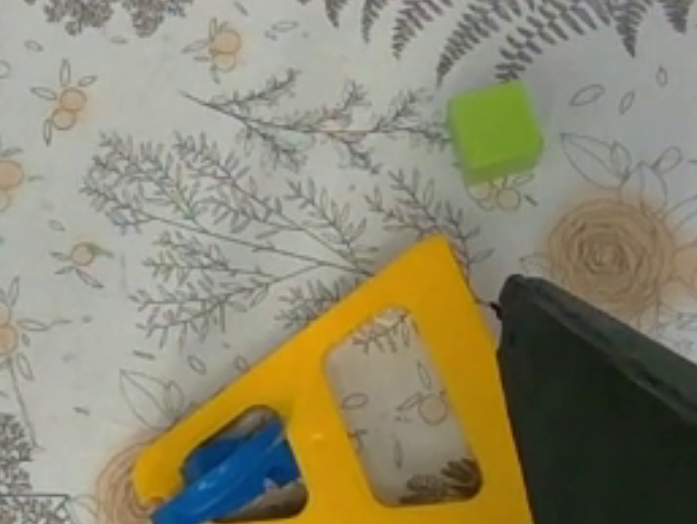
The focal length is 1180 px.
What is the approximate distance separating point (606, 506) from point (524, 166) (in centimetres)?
29.3

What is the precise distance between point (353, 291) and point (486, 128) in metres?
0.069

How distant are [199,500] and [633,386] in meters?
0.260

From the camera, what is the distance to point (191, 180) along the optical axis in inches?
16.41

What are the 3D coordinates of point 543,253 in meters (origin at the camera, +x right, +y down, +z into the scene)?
(0.064, -0.003, 0.408)

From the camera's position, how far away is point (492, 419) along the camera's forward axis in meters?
0.382

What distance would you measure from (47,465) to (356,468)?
106 mm

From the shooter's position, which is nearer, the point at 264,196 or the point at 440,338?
the point at 440,338

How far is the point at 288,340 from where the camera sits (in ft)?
1.326

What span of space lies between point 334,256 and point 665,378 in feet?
0.984

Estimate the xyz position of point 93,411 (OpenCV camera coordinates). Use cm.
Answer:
(-8.8, 5.1, 40.2)

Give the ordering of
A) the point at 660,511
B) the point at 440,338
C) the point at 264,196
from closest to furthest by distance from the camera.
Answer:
1. the point at 660,511
2. the point at 440,338
3. the point at 264,196

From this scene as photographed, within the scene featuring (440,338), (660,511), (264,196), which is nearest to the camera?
(660,511)

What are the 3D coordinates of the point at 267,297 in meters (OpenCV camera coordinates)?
(-0.029, 0.012, 0.408)

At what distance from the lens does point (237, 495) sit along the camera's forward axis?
1.222 feet

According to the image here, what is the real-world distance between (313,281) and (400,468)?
68mm

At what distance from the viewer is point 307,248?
0.410 metres

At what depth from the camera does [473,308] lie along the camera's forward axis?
39.0 cm

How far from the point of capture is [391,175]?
41.5cm

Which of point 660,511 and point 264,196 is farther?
point 264,196

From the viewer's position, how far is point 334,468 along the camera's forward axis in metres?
0.381

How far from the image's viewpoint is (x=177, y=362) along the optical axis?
404 millimetres
